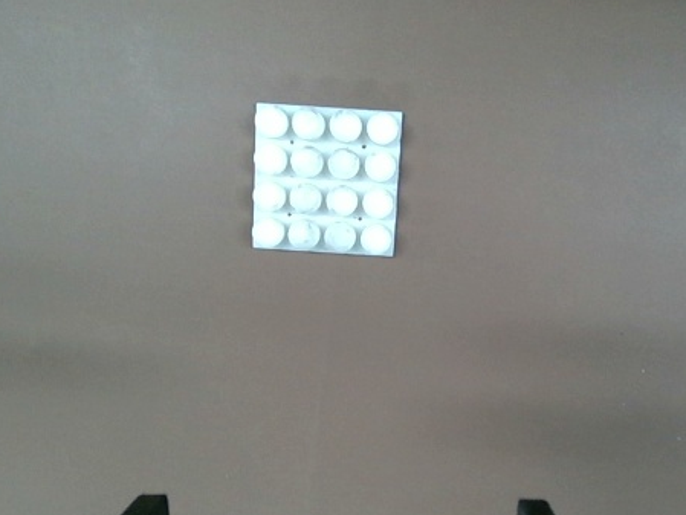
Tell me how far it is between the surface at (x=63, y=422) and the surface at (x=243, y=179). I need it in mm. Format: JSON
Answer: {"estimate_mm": 298}
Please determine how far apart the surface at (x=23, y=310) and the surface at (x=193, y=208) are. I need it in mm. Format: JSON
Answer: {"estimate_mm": 191}
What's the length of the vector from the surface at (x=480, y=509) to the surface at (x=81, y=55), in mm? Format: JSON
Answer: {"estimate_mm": 560}
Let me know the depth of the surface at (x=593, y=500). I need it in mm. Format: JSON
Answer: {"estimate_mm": 553}
